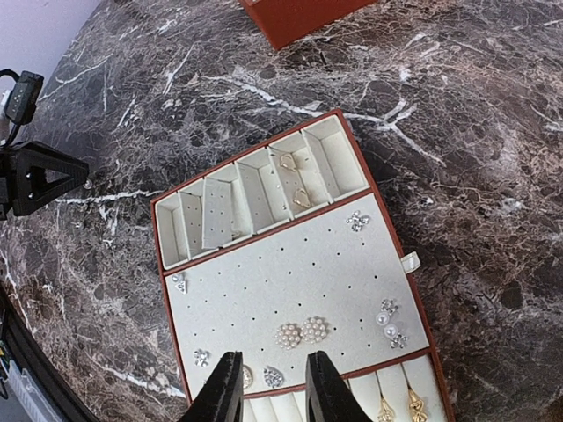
Prompt: Along the viewing direction, how far away is the sparkly stud at [288, 338] (centimeters)? Digits only.
Response: 15

Prompt: Quick sanity check: is the cream-padded tray at [329, 272] closer than 10 centimeters to the end effector tips?
Response: Yep

